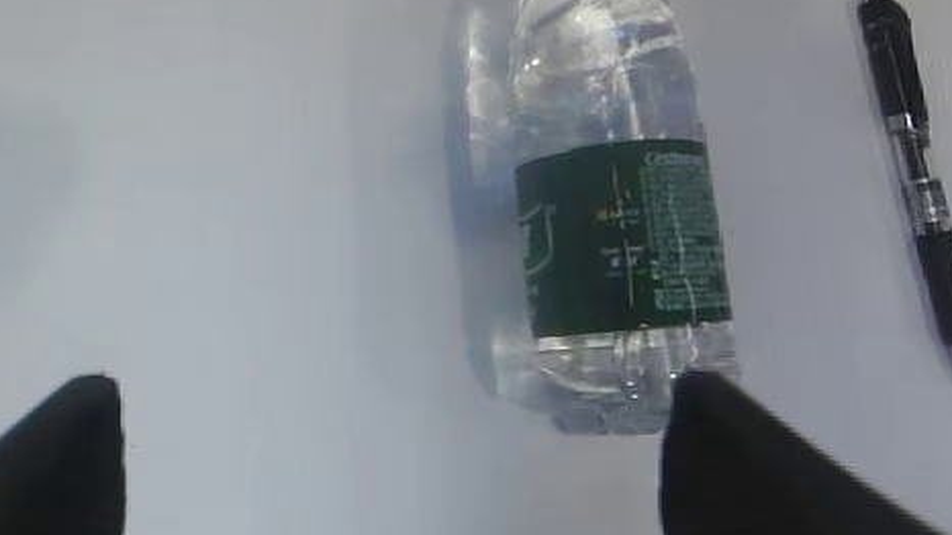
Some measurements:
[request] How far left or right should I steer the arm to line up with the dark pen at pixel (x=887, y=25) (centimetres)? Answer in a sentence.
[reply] The TCP must translate sideways to align with the dark pen at pixel (x=887, y=25), by 17.7 cm to the right.
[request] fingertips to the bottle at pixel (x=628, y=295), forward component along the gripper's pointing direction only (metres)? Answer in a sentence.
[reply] Counting only the direction the gripper points, the bottle at pixel (x=628, y=295) is ahead of the jaw tips by 0.151 m.
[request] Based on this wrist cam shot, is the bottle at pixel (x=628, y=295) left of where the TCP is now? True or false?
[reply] false
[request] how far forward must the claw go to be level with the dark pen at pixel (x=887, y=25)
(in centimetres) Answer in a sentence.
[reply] Only counting the approach direction, the dark pen at pixel (x=887, y=25) is forward of the fingertip plane by 25.5 cm.
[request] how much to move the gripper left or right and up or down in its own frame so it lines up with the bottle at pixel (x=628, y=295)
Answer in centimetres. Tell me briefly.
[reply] It's 6.7 cm to the right and 5.9 cm down.
